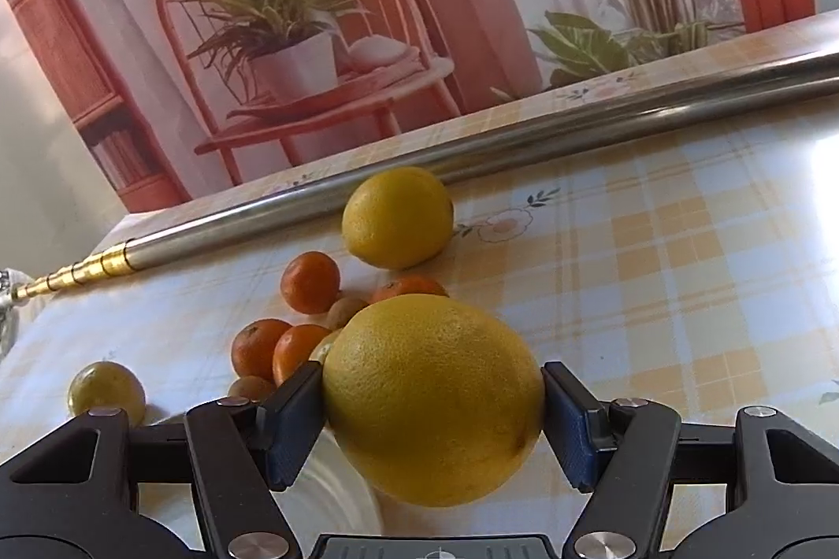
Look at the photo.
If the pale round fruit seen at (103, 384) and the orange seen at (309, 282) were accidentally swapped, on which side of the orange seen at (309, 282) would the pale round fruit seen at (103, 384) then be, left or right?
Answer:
right
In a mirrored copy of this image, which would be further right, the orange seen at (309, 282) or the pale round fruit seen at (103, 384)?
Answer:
the pale round fruit
